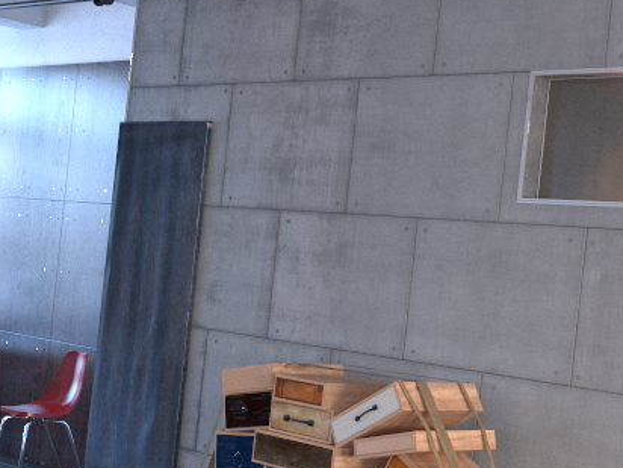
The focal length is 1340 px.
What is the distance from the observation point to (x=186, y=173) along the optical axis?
7800 mm

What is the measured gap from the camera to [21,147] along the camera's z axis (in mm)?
11123

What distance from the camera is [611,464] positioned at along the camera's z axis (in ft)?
18.3

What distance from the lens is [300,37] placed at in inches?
286

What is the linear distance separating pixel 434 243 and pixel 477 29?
3.38 ft

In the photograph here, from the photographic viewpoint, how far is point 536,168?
613 cm

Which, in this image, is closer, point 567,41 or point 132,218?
point 567,41

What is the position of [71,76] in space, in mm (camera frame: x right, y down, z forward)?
(-1873, -1226, 10690)

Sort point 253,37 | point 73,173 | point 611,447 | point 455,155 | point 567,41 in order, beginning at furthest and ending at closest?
point 73,173 > point 253,37 > point 455,155 > point 567,41 > point 611,447

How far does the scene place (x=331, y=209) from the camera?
697 cm

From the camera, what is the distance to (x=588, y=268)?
18.9 feet

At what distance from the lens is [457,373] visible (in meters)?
6.24

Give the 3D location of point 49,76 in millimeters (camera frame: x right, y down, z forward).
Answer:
(-2094, -1252, 10926)

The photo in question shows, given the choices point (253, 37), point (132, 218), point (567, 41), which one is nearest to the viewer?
point (567, 41)

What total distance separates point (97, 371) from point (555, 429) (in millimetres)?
3419

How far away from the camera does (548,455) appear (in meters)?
5.82

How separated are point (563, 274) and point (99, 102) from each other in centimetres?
541

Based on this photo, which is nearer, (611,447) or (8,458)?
(611,447)

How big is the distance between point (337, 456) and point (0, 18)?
6.39m

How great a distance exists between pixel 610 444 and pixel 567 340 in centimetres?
50

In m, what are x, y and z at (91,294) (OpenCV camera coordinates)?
(-1.66, 0.46, 10.22)

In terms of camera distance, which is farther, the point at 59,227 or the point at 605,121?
the point at 59,227

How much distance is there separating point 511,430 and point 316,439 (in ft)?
2.95
